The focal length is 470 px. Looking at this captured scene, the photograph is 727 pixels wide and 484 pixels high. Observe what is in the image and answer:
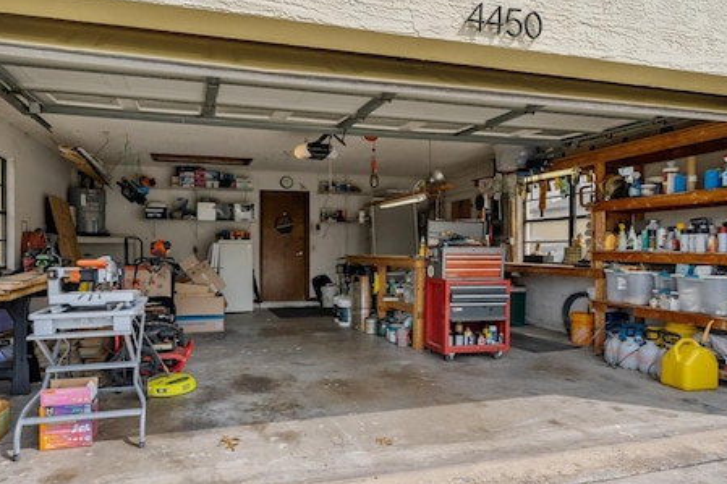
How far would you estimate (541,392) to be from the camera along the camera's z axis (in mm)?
3826

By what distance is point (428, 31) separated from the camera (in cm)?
212

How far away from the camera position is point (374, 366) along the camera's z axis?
4.50 m

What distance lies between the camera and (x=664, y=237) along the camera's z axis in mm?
4755

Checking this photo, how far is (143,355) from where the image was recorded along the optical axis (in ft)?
13.3

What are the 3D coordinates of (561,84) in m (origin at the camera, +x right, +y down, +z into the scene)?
(1.21, -0.96, 3.02)

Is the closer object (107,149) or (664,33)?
(664,33)

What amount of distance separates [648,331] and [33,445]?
5316 millimetres

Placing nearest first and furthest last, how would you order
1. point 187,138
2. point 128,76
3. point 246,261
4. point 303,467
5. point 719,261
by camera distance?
point 303,467 < point 128,76 < point 719,261 < point 187,138 < point 246,261

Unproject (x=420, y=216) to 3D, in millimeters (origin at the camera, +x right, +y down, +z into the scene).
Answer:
(998, -454, 8552)

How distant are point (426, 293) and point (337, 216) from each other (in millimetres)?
4375

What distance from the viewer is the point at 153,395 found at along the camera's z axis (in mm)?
3428

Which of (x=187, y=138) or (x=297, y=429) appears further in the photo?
(x=187, y=138)

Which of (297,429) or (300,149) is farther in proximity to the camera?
(300,149)

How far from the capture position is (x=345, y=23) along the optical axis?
200 cm

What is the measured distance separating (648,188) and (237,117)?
13.3 feet

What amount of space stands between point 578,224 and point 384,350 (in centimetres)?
314

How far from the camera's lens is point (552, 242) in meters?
6.74

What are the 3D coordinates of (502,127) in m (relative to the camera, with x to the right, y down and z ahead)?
(1.26, -1.05, 4.44)

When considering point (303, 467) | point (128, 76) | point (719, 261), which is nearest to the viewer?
point (303, 467)

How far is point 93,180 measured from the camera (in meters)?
7.43

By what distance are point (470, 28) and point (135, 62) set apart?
1.53m

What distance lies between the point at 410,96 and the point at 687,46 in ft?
4.66
